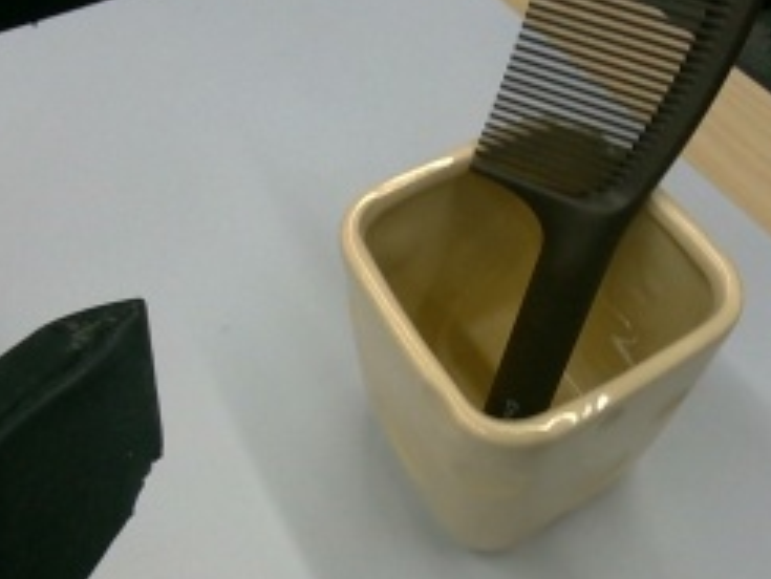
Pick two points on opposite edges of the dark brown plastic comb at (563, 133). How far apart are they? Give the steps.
Physical size ≈ 4.6 cm
Endpoints: (494, 109), (667, 170)
Apparent size = √((667 - 494)² + (170 - 109)²) = 183 px
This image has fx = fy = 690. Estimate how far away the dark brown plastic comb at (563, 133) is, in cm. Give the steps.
Distance = focal length · physical size / apparent size = 690 · 4.6 / 183 = 17.3 cm
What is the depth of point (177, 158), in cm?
33.9
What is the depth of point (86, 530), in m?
0.07
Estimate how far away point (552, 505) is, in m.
0.20
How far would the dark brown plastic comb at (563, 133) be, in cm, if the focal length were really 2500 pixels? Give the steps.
Distance = focal length · physical size / apparent size = 2500 · 4.6 / 183 = 62.8 cm
